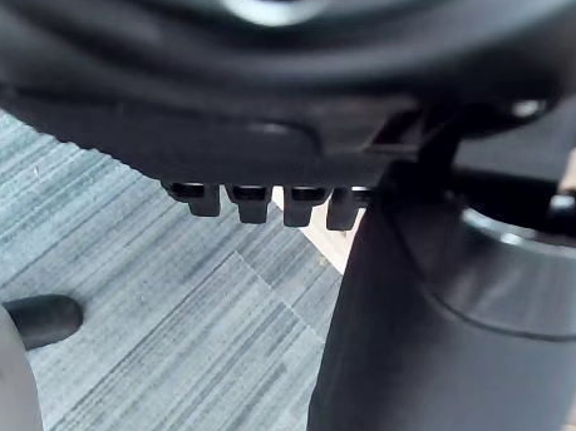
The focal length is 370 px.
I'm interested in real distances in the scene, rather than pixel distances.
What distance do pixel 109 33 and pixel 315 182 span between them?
4.3 centimetres

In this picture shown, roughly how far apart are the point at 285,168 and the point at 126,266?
55.1cm

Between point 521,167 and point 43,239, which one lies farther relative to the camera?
point 43,239

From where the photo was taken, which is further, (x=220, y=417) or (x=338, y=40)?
(x=220, y=417)

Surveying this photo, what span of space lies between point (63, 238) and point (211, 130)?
57.5 cm

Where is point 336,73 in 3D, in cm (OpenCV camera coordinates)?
(0.5, -1.5, 4.3)

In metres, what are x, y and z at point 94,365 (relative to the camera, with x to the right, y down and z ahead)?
(-0.274, 0.212, 0.503)

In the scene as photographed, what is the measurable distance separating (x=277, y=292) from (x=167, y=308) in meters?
0.184

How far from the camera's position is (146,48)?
42 mm

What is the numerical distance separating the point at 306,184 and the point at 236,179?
0.015 metres

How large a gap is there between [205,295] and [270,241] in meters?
0.146

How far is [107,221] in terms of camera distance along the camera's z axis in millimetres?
558

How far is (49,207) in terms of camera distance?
0.536m

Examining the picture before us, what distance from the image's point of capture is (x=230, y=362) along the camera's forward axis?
0.571m

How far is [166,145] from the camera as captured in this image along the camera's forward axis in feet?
0.187

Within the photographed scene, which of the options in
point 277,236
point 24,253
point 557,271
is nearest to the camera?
point 557,271

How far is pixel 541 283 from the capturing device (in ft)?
0.126

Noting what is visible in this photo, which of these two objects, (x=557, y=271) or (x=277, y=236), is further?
(x=277, y=236)

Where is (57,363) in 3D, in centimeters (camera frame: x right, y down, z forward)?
(-31.9, 20.4, 48.8)

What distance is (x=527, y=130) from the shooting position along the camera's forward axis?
45mm

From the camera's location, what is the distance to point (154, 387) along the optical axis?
0.523m

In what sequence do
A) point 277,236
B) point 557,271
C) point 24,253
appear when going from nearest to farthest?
1. point 557,271
2. point 24,253
3. point 277,236

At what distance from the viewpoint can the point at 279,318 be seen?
2.031ft
